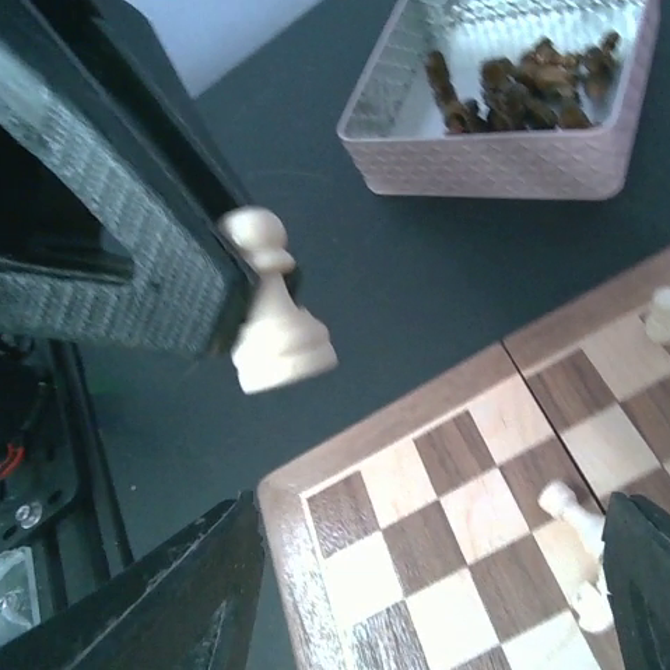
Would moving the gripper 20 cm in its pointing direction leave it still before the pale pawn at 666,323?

No

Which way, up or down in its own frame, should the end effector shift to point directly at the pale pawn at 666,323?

You'd move down.

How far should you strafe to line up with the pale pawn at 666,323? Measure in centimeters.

Approximately 9.9 cm to the right.

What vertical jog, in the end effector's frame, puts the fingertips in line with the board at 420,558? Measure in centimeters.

Move the gripper 11.4 cm down.

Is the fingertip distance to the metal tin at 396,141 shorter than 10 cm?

No

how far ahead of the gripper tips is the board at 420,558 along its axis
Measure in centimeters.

Around 9.5 cm to go.

